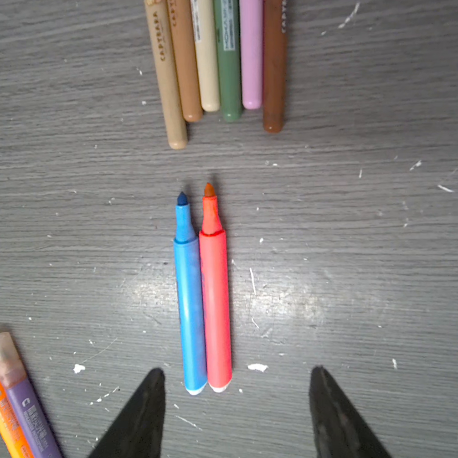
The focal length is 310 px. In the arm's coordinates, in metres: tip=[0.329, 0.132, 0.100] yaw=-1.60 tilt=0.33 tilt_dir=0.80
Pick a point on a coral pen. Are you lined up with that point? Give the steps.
Coral pen: at (212, 236)
Going straight down, the gripper lands at: (275, 262)
Error right in the picture: about -0.033 m
Error up in the picture: about 0.017 m
Picture right, in the arm's axes = (cos(yaw), sin(yaw)) = (cos(-1.60), sin(-1.60)) = (-0.029, -1.000)
Picture up, in the arm's axes = (-sin(yaw), cos(yaw)) = (1.000, -0.029)
Move = error right * picture right + error up * picture up = -0.033 * (-0.029, -1.000) + 0.017 * (1.000, -0.029) = (0.018, 0.033) m
Goal = tip + move = (0.329, 0.132) + (0.018, 0.033) = (0.347, 0.165) m
Distance to move = sqrt(0.018^2 + 0.033^2) = 0.038 m
Lined up (within 0.02 m)? 0.038 >= 0.02, so no
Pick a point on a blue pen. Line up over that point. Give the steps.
Blue pen: at (187, 265)
Going straight down, the gripper lands at: (275, 262)
Error right in the picture: about -0.047 m
Error up in the picture: about 0.001 m
Picture right, in the arm's axes = (cos(yaw), sin(yaw)) = (cos(-1.60), sin(-1.60)) = (-0.029, -1.000)
Picture up, in the arm's axes = (-sin(yaw), cos(yaw)) = (1.000, -0.029)
Move = error right * picture right + error up * picture up = -0.047 * (-0.029, -1.000) + 0.001 * (1.000, -0.029) = (0.002, 0.047) m
Goal = tip + move = (0.329, 0.132) + (0.002, 0.047) = (0.331, 0.179) m
Distance to move = sqrt(0.002^2 + 0.047^2) = 0.047 m
Already lined up (within 0.02 m)? 0.047 >= 0.02, so no
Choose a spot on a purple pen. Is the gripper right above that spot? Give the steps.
Purple pen: at (2, 352)
Going straight down, the gripper lands at: (275, 262)
Error right in the picture: about -0.197 m
Error up in the picture: about -0.080 m
Picture right, in the arm's axes = (cos(yaw), sin(yaw)) = (cos(-1.60), sin(-1.60)) = (-0.029, -1.000)
Picture up, in the arm's axes = (-sin(yaw), cos(yaw)) = (1.000, -0.029)
Move = error right * picture right + error up * picture up = -0.197 * (-0.029, -1.000) + (-0.080) * (1.000, -0.029) = (-0.074, 0.199) m
Goal = tip + move = (0.329, 0.132) + (-0.074, 0.199) = (0.255, 0.331) m
Distance to move = sqrt((-0.074)^2 + 0.199^2) = 0.212 m
Lined up (within 0.02 m)? 0.212 >= 0.02, so no
